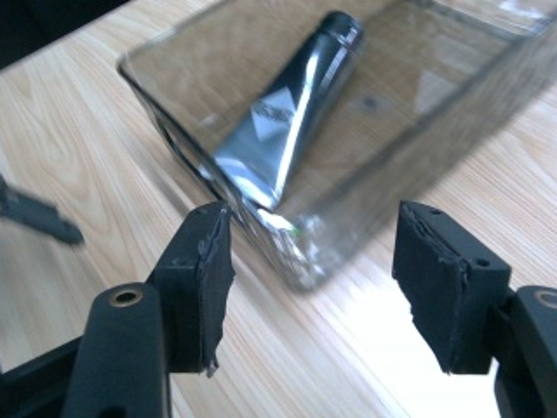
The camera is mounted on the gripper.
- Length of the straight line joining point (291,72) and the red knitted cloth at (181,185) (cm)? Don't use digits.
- not in frame
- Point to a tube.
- (288,122)
